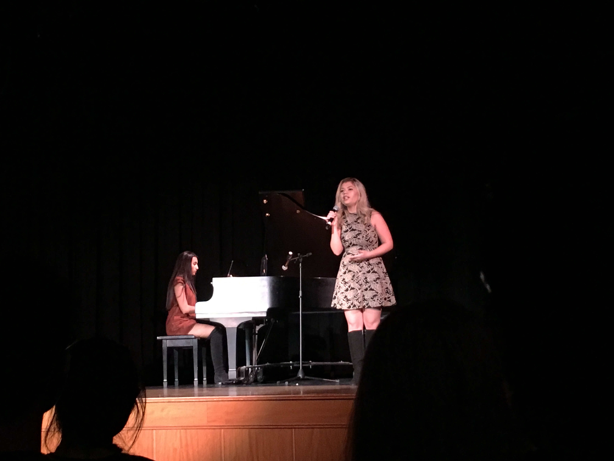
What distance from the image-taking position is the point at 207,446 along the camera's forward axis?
305 cm

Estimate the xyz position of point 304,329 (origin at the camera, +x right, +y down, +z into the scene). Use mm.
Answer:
(-23, 959, 6574)

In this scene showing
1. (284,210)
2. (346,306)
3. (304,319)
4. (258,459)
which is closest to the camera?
(258,459)

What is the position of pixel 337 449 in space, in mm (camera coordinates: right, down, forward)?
(134, 943, 2908)

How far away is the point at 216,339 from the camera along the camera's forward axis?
19.1 ft

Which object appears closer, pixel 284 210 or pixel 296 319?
pixel 284 210

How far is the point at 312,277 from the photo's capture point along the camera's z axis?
229 inches

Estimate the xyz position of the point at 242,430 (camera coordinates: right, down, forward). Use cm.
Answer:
(-29, 90, 303)

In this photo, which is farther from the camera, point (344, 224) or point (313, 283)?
point (313, 283)

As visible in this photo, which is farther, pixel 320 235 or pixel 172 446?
pixel 320 235

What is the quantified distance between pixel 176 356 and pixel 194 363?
166 millimetres

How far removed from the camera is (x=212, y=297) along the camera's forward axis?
5.52 m

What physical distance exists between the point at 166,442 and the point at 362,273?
6.25ft

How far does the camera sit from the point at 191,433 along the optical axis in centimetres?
310

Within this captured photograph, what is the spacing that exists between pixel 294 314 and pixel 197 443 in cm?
356

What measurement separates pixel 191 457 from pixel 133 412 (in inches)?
15.5

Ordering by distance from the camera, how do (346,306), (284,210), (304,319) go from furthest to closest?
(304,319) → (284,210) → (346,306)

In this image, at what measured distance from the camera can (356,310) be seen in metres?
4.55

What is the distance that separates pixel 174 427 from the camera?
10.2 ft

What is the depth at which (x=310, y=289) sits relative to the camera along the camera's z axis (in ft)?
18.2

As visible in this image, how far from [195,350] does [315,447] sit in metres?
3.01

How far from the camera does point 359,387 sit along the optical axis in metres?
1.00

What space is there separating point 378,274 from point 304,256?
91 cm
